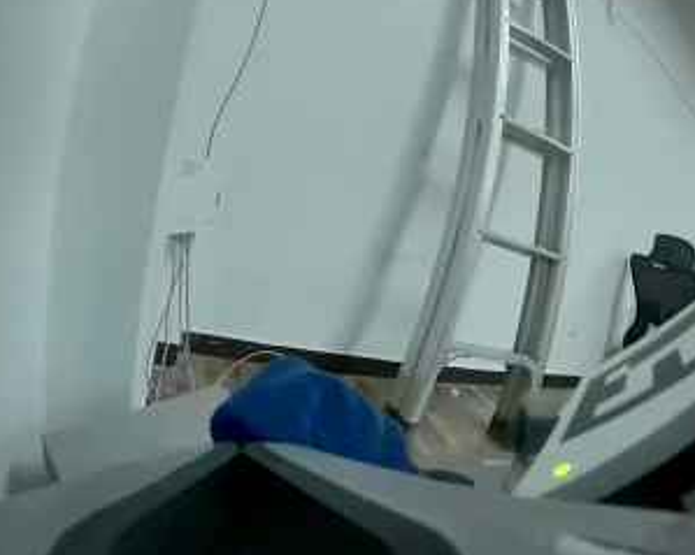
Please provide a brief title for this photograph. Room with Ladder Against Pale Wall
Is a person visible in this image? No, none is visible.
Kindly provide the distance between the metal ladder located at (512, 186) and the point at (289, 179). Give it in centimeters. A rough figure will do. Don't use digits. Ninety-four centimetres
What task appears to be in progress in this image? Possibly handling a blue cloth
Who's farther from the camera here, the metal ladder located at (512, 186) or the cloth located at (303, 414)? The metal ladder
